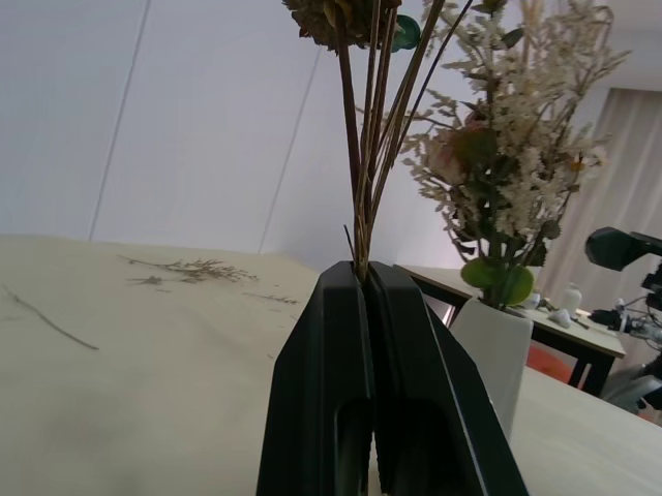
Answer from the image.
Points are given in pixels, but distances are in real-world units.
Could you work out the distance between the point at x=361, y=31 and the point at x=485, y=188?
About 13.8 centimeters apart.
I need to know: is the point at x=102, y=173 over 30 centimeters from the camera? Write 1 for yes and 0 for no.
1
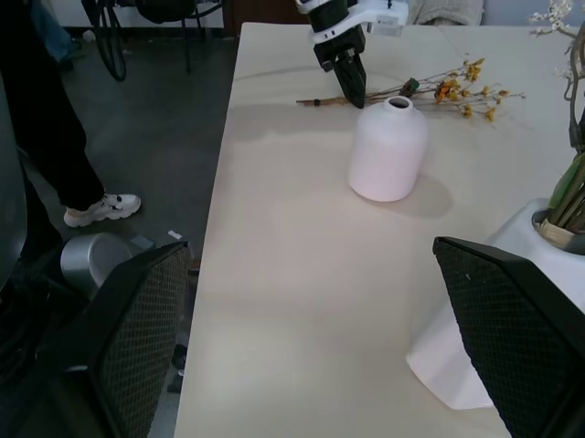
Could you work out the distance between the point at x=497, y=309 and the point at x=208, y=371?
About 22.6 centimeters apart.
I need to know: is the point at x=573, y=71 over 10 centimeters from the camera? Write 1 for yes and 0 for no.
1
